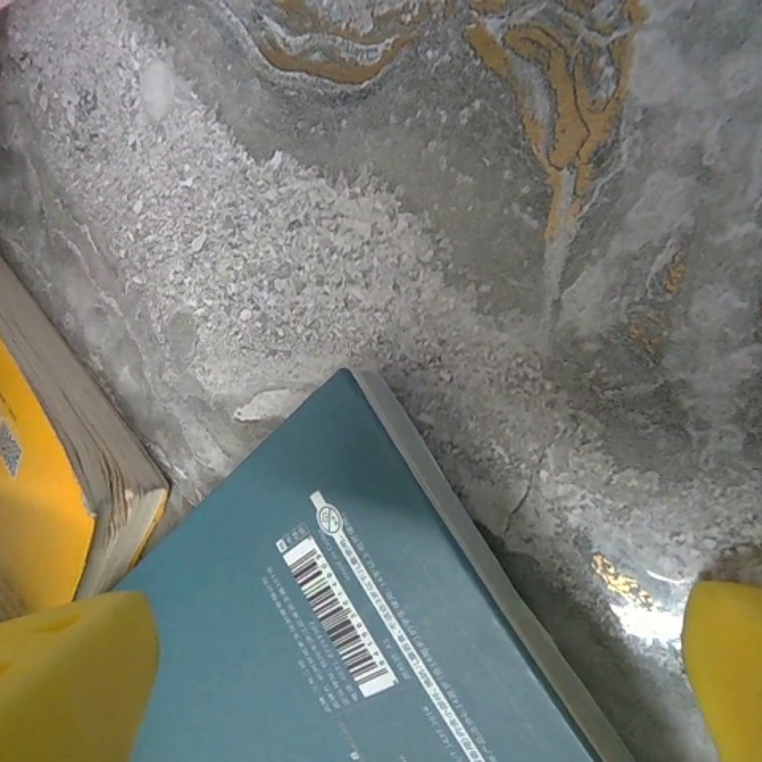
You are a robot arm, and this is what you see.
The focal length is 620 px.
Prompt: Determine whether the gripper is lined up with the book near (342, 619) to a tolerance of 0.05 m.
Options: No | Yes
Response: Yes

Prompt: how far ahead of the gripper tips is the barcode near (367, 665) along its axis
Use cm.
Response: 0.9 cm

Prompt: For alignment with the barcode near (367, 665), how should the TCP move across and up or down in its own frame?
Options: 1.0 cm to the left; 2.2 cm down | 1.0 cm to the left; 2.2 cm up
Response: 1.0 cm to the left; 2.2 cm down

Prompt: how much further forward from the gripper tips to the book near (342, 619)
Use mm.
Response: 14 mm

